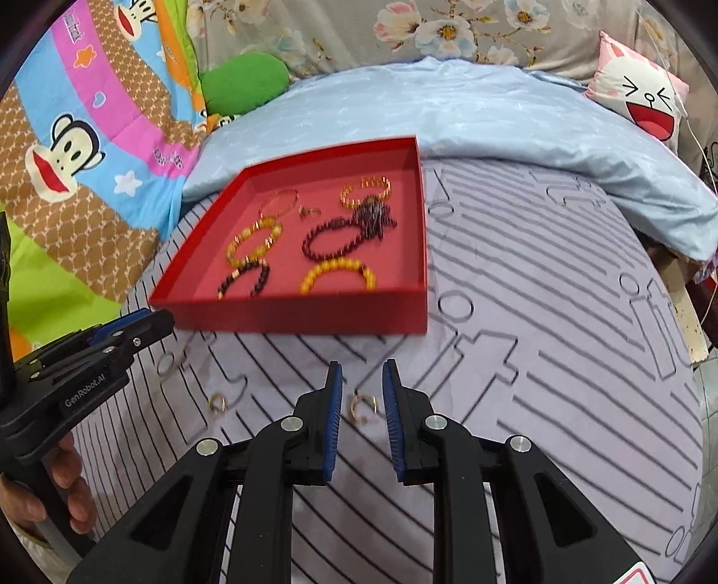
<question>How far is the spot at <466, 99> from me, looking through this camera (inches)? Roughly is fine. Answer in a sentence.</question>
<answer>The photo places the spot at <466, 99> at a depth of 17in.</answer>
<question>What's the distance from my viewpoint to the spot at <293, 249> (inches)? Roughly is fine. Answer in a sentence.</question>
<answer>Measured from the camera, the spot at <293, 249> is 11in away.</answer>
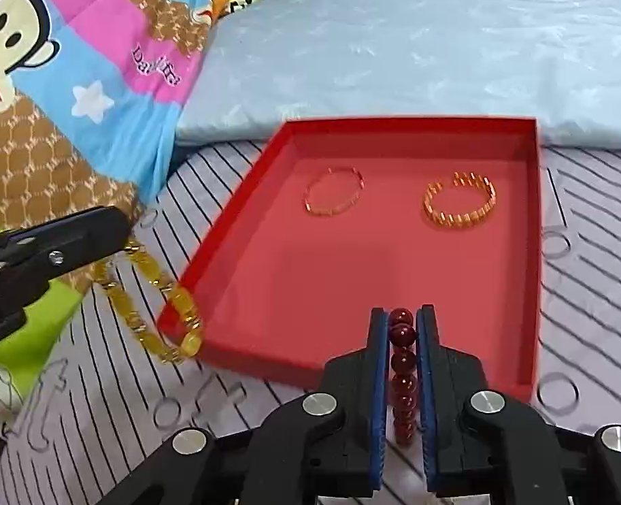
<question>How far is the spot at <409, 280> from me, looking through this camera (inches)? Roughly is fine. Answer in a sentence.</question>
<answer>The photo places the spot at <409, 280> at a depth of 12in.</answer>
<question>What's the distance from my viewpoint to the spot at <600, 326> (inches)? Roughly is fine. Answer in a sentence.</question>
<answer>Measured from the camera, the spot at <600, 326> is 9in away.</answer>
